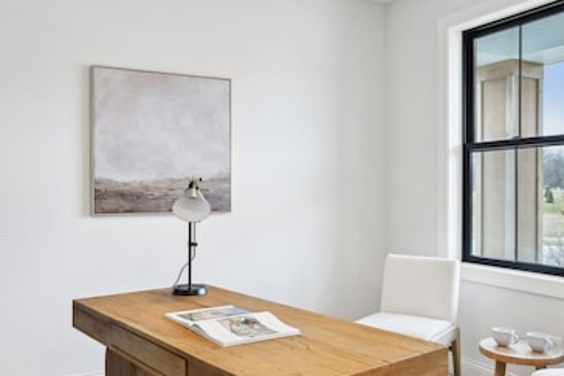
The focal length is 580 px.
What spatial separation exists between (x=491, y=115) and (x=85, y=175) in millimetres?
2645

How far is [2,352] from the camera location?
322 cm

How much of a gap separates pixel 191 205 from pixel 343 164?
199 cm

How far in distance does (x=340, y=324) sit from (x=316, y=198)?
83.0 inches

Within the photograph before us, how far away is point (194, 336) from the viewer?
1.98 m

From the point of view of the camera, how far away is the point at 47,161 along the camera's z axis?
3339 mm

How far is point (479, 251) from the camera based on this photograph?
3957mm

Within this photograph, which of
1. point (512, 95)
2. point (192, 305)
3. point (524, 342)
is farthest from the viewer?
point (512, 95)

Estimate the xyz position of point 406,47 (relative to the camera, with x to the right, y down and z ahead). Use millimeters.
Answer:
(930, -1053, 4344)

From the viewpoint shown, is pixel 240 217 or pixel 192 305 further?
pixel 240 217

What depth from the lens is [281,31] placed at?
411 centimetres

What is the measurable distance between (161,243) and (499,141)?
227 cm

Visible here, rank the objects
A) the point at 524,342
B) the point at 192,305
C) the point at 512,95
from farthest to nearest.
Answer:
the point at 512,95 > the point at 524,342 > the point at 192,305

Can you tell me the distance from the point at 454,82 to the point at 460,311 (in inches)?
61.3

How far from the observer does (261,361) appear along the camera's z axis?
1.71 meters

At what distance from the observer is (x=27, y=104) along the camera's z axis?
129 inches

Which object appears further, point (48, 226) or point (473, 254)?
point (473, 254)

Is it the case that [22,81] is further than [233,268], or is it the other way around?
[233,268]

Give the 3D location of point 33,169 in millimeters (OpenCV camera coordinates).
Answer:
(-1417, -106, 3303)

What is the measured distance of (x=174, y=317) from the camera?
222cm

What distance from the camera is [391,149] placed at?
14.7ft

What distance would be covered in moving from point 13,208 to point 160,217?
85 cm

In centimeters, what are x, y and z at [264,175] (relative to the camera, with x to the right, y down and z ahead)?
(-13, -9, 404)
